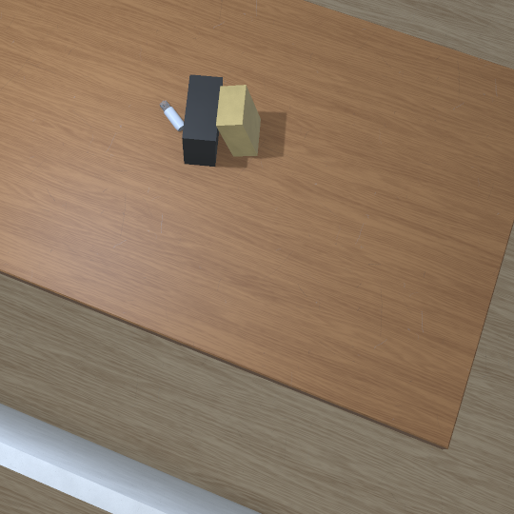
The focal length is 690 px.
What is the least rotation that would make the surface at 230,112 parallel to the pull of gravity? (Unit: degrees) 74°
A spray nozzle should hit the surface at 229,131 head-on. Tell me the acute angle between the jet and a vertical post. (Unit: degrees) 90°
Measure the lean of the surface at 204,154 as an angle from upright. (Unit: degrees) 0°
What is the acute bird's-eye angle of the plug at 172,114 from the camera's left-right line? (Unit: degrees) 54°
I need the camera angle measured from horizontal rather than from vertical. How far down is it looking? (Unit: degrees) 73°
